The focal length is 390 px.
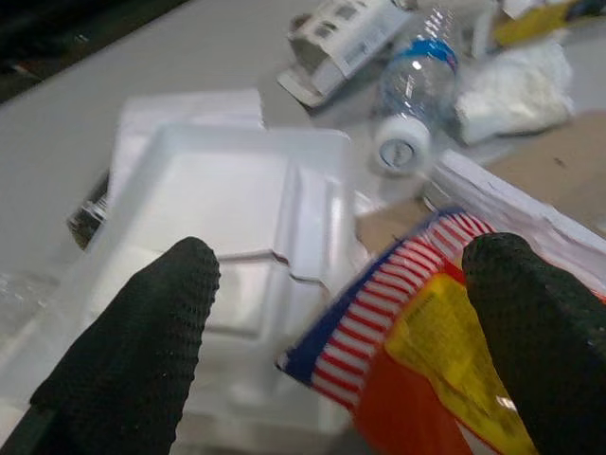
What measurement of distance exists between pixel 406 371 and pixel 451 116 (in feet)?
0.59

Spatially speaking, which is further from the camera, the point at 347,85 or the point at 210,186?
the point at 347,85

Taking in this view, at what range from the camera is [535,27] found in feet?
1.01

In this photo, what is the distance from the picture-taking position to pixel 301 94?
31.3 centimetres

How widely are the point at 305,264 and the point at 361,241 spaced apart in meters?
0.03

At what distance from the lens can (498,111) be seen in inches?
8.94

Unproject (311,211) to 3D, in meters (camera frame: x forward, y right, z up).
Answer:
(0.166, 0.003, 0.005)

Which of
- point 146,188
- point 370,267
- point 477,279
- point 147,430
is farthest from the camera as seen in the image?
point 146,188

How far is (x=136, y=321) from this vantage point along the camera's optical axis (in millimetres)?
64

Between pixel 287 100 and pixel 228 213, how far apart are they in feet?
0.62

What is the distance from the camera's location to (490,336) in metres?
0.09

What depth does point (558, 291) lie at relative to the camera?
2.62 inches

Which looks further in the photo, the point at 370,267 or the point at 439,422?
the point at 370,267

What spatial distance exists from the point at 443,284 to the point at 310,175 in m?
0.09

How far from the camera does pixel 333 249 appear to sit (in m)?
0.15

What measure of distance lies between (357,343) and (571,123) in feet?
0.64

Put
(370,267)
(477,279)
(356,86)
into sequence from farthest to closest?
(356,86) > (370,267) > (477,279)

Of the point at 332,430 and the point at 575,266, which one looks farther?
the point at 575,266

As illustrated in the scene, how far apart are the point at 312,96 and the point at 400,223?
6.49 inches

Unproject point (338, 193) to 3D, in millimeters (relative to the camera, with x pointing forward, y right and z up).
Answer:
(178, 15, 14)

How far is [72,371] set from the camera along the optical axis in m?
0.06

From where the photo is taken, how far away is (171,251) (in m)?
0.09

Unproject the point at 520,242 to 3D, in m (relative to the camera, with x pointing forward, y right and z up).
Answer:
(0.085, 0.048, -0.004)
